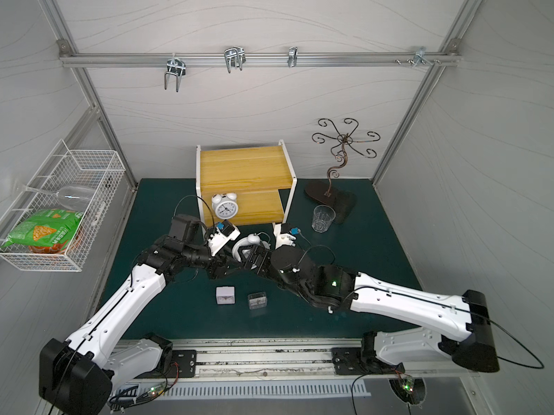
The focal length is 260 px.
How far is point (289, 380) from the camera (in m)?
0.724
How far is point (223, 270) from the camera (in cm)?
64.8
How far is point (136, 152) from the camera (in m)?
1.125
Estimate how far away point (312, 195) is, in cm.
117.1
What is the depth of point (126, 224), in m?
1.076
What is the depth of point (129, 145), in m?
1.100
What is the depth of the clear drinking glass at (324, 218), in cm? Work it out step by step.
Edge pixels: (322, 232), (325, 204)
Real size: about 11.5 cm
Size in pixels = sqrt((325 - 322)^2 + (232 - 204)^2) = 28 px
Depth = focal length * real size / size in pixels = 260 * 11.5 / 28 = 106.8 cm
